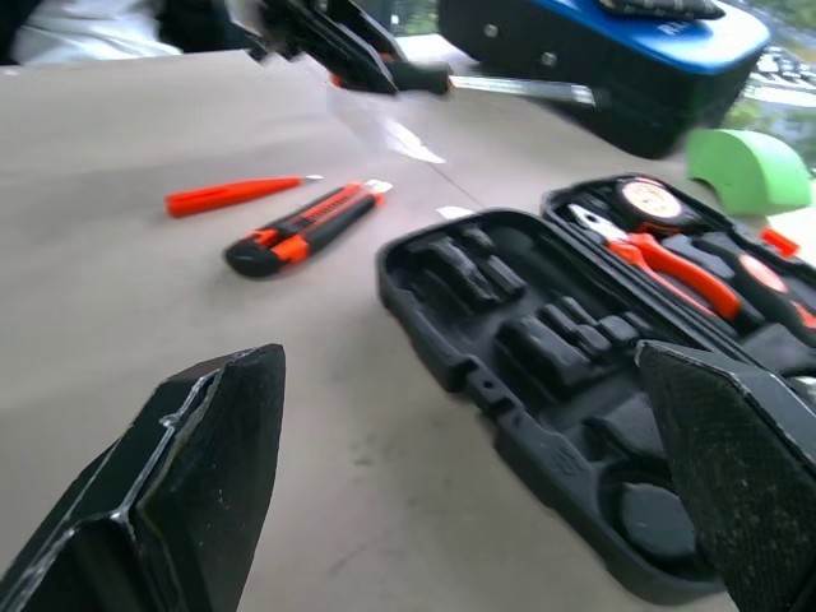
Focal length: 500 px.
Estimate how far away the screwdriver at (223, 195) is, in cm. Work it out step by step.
Real span ≈ 12.8 cm
Edges: (165, 207), (321, 177)
Span in pixels = √((321 - 165)² + (207 - 177)²) = 159 px
Distance = focal length × real span / span in pixels = 500 × 12.8 / 159 = 40.3 cm
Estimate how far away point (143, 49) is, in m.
0.876
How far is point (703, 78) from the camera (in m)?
0.456
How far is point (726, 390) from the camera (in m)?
0.073
